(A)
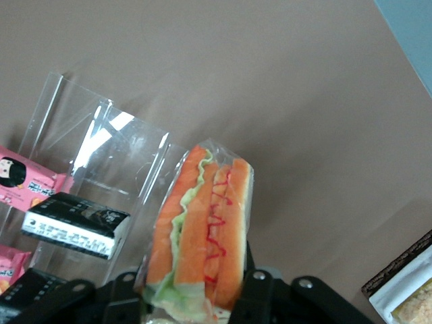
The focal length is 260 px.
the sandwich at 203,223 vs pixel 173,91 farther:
Pixel 173,91.
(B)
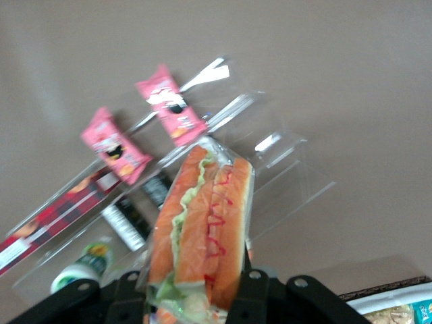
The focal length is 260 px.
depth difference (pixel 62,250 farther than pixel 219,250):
38.3 cm.
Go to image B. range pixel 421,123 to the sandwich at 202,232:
53.3 cm.
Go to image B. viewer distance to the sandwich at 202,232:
13.1 cm.
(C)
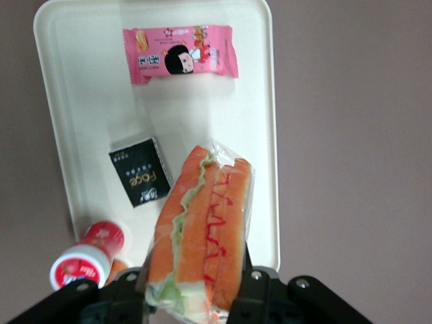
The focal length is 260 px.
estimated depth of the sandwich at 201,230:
13.8 cm.
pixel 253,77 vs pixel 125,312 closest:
Pixel 125,312.
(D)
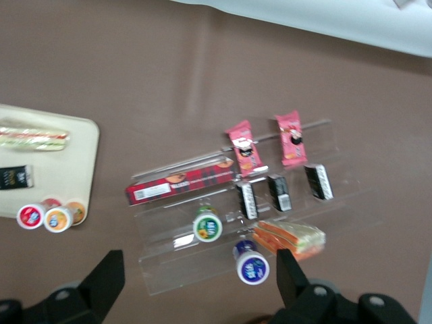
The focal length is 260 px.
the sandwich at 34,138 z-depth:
62.8 cm.
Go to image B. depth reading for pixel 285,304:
9.7 cm.
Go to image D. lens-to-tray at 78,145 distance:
63.7 cm.
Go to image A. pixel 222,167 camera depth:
17.7 cm.
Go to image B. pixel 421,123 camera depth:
48.1 cm.
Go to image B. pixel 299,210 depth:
50.8 cm.
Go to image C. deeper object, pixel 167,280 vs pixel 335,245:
Pixel 335,245.
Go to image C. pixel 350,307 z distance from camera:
8.7 cm.
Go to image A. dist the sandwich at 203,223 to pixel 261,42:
28.7 cm.
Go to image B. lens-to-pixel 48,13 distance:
44.0 cm.
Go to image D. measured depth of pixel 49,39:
62.3 cm.
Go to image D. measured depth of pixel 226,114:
66.5 cm.
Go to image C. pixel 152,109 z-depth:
31.6 cm.
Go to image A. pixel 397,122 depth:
37.2 cm.
